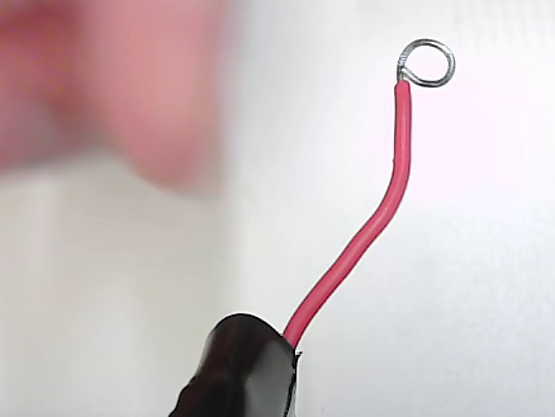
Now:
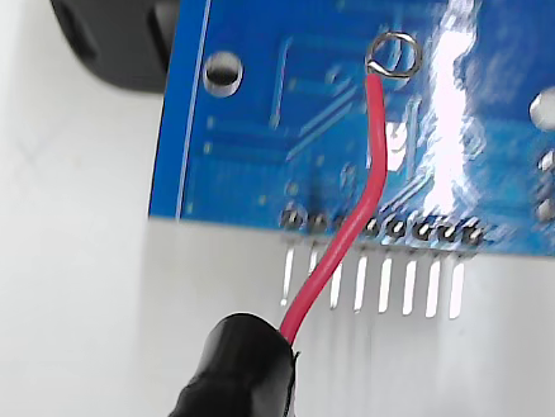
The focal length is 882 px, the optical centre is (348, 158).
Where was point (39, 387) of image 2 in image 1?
[276, 33]
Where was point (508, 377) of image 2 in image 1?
out of view
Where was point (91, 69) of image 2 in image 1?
out of view
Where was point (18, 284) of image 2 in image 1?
out of view
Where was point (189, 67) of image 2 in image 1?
out of view
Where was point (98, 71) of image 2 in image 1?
out of view
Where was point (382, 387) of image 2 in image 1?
out of view
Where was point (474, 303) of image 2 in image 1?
out of view
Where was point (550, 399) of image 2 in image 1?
out of view
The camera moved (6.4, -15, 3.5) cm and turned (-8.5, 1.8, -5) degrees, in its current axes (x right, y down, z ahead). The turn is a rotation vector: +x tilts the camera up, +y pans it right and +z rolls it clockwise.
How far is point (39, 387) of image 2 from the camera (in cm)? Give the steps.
Match in image 1: (276, 33)
Lens distortion: too large to triangulate
Depth ≈ 23.3 cm
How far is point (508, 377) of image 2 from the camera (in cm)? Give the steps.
Match in image 1: out of view, so can't triangulate
Depth ≈ 23.9 cm
